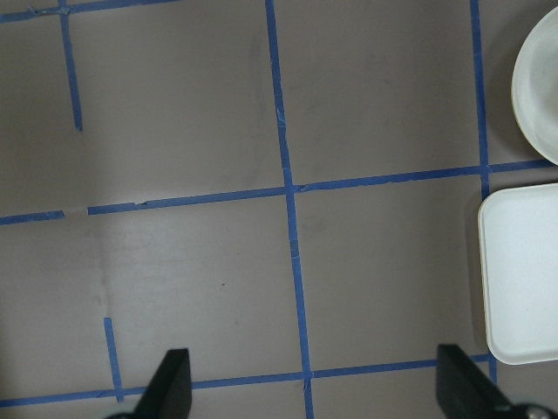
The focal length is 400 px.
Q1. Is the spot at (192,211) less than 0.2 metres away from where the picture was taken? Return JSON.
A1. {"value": false}

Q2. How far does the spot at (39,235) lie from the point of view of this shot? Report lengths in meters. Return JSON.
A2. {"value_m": 0.505}

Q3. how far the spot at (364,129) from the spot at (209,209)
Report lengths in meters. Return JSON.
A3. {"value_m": 0.211}

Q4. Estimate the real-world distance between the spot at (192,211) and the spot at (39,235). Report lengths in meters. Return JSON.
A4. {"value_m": 0.196}

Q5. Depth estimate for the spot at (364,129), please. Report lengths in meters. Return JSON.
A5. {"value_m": 0.485}

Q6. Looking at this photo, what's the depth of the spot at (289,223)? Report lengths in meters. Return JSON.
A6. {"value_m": 0.499}

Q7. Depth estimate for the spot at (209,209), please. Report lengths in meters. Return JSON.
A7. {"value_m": 0.498}

